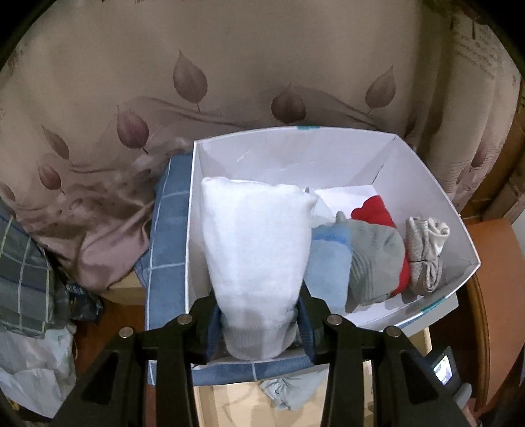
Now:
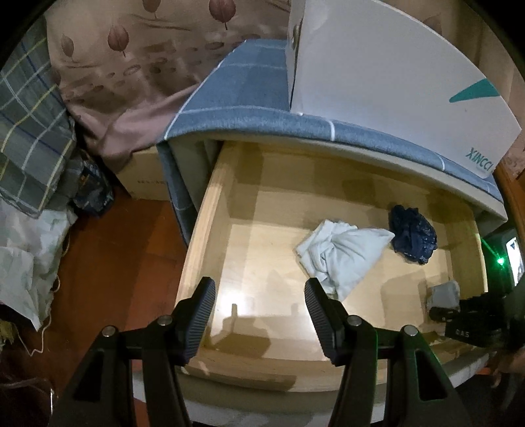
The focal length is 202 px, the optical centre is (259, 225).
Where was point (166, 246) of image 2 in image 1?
hidden
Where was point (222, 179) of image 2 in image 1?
hidden
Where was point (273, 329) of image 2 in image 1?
out of view
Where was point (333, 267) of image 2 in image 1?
[284, 398]
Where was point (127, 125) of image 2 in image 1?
[93, 259]
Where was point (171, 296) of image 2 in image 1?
hidden
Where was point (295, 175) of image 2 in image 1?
hidden
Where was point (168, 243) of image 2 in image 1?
hidden
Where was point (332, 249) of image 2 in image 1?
[282, 387]
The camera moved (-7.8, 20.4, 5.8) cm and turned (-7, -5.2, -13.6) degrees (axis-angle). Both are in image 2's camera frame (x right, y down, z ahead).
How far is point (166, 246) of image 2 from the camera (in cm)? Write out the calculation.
Same point in image 1: hidden, so can't triangulate
Depth ~ 56.6 cm
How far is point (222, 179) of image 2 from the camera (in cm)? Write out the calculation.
Same point in image 1: hidden, so can't triangulate
Depth ~ 20.1 cm
